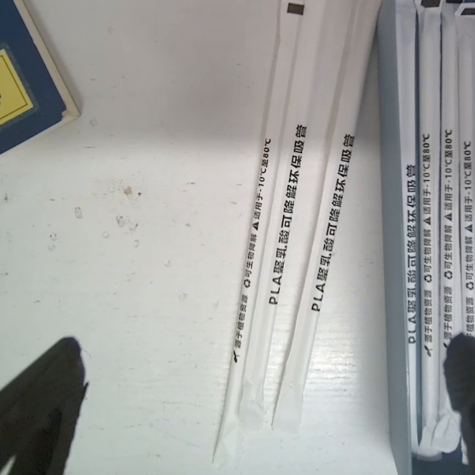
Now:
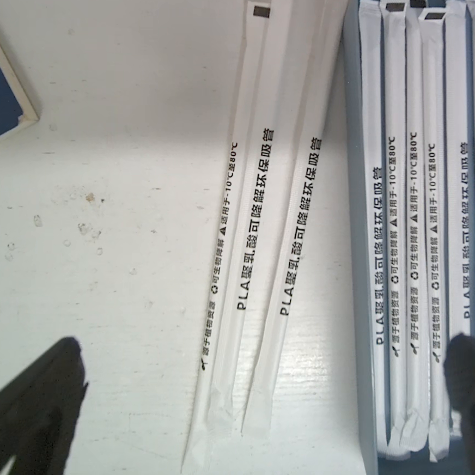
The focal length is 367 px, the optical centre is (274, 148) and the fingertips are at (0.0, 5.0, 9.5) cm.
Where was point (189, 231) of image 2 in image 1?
[223, 226]
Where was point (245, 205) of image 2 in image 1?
[278, 201]
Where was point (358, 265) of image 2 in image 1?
[390, 263]
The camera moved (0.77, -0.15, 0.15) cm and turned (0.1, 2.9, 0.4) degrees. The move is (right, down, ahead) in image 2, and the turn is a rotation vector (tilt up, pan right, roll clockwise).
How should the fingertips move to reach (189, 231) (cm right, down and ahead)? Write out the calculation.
In image 1: (223, 226)
Lens distortion: small
With the camera's turn undone = (223, 226) rotated by (-0.1, -2.9, -0.4) degrees = (204, 228)
Parallax in x = 204 - 189 = 15 px
Pixels from centre = 204 - 274 = -70 px
Depth = (focal length * move right - pixels from centre * move ahead) / parallax = (367 * 0.77 - (-70) * 0.15) / 15 = (282.59 - (-10.5)) / 15 = 293.09 / 15 = 19.5 cm
Right of the camera ≈ -4.5 cm
Down from the camera ≈ 4.2 cm
From the fingertips = (right, down, depth) - fingertips = (-4.5, 4.2, 19.5) - (0.0, 5.0, 9.5) = (-4.5, -0.8, 10.0) cm
Between the fingers? no
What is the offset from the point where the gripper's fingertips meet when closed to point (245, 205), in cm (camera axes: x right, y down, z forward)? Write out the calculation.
In image 1: (278, 201)
Lens distortion: small
With the camera's turn undone = (278, 201) rotated by (-0.1, -2.9, -0.4) degrees = (260, 202)
Parallax in x = 260 - 245 = 15 px
Pixels from centre = 260 - 274 = -14 px
Depth = (focal length * move right - pixels from centre * move ahead) / parallax = (367 * 0.77 - (-14) * 0.15) / 15 = (282.59 - (-2.1)) / 15 = 284.69 / 15 = 19.0 cm
Right of the camera ≈ -1.5 cm
Down from the camera ≈ 2.8 cm
From the fingertips = (right, down, depth) - fingertips = (-1.5, 2.8, 19.0) - (0.0, 5.0, 9.5) = (-1.5, -2.2, 9.5) cm
Between the fingers? no
